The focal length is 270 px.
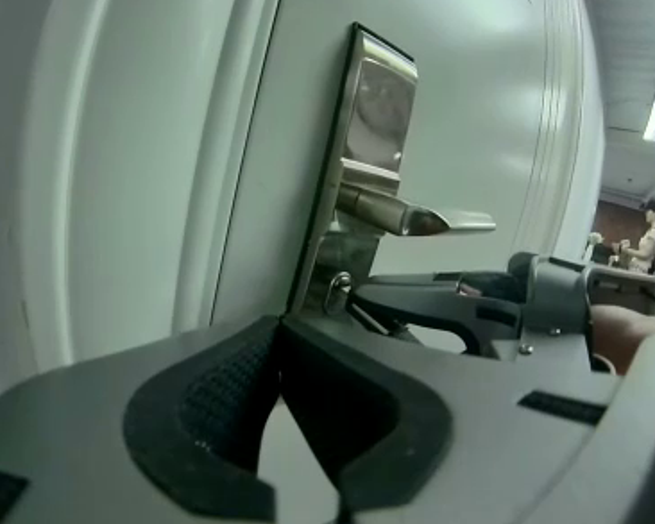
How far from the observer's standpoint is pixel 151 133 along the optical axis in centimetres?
9.8

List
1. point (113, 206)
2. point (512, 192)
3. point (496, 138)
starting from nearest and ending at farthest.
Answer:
point (113, 206)
point (496, 138)
point (512, 192)

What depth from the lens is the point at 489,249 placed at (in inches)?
17.32

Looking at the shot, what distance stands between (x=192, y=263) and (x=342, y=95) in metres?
0.150

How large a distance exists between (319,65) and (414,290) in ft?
0.519

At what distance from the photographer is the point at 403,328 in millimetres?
197

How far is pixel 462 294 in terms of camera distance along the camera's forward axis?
0.551ft

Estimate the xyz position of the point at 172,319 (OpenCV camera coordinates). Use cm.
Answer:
(-9.5, 4.1, 15.7)

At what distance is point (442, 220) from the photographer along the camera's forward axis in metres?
0.173

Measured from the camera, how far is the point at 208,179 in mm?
134

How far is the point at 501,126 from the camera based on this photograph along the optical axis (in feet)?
1.097

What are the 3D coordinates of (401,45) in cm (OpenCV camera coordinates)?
(7.1, -17.3, 17.9)

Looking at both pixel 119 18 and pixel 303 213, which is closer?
pixel 119 18

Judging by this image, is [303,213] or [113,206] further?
[303,213]

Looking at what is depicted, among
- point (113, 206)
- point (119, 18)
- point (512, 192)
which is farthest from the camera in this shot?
point (512, 192)

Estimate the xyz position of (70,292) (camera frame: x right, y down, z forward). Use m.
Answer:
(-0.124, 0.024, 0.101)

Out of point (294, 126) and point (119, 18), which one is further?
point (294, 126)

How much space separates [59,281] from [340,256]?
18.1 cm

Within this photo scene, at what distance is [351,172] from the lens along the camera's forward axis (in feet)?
0.604

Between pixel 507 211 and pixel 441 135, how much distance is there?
278 mm

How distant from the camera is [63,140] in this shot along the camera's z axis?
0.070 meters

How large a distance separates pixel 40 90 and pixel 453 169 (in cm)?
34.7

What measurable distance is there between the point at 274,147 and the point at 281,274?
9.2 centimetres
